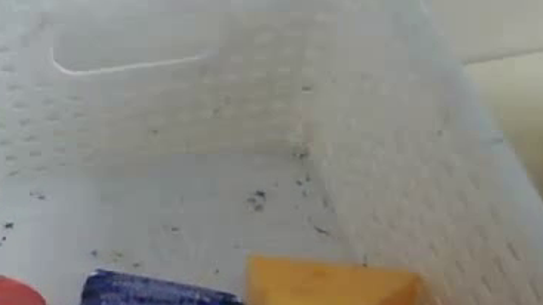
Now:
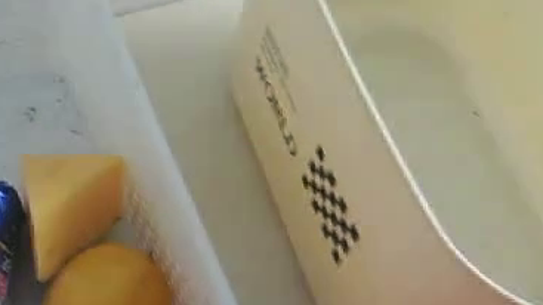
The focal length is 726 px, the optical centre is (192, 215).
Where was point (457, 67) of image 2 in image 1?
out of view
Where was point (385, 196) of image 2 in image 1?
out of view
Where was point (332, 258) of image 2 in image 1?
out of view
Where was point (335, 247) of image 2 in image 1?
out of view
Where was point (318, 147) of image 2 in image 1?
out of view
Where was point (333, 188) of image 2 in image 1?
out of view
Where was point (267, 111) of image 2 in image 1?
out of view
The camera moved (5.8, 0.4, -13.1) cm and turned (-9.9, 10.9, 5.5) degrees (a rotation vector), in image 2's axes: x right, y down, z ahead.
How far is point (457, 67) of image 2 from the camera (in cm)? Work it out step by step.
In image 1: out of view, so can't triangulate
Estimated depth ≈ 43.9 cm
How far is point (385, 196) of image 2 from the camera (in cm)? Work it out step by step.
In image 1: out of view, so can't triangulate
Estimated depth ≈ 25.3 cm
